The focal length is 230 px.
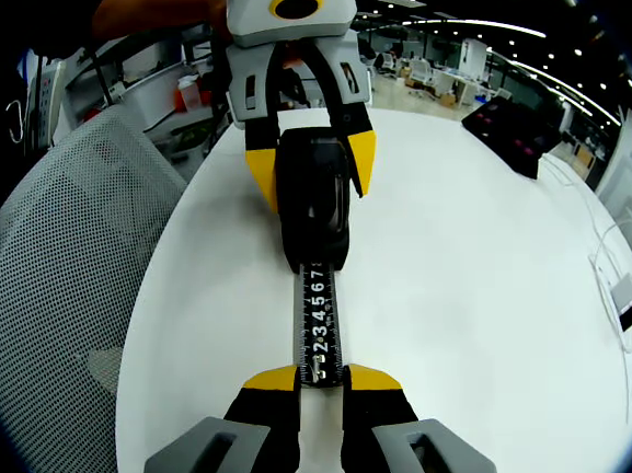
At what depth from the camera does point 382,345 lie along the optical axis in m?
0.127

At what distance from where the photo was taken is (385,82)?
354.3 centimetres

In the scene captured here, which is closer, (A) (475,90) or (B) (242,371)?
(B) (242,371)

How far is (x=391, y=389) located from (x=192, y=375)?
0.394 ft

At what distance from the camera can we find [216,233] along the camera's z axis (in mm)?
196

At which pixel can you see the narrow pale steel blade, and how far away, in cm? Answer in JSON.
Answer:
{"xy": [319, 323], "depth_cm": 12.9}

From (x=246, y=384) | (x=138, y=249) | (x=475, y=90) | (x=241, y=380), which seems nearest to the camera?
(x=246, y=384)

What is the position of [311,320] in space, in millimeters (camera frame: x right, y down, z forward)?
(-3, 49, 131)

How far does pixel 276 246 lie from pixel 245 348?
8.4cm

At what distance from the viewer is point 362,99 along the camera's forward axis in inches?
5.46

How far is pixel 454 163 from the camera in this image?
11.36 inches

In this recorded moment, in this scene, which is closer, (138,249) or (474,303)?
(474,303)

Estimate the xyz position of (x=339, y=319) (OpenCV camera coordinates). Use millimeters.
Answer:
(15, 53, 142)

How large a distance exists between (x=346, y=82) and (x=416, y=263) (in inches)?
5.64

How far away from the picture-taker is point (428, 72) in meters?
3.054

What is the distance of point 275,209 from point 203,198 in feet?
0.393

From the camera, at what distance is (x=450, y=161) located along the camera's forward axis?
0.965ft

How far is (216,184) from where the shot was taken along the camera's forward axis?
0.847 feet
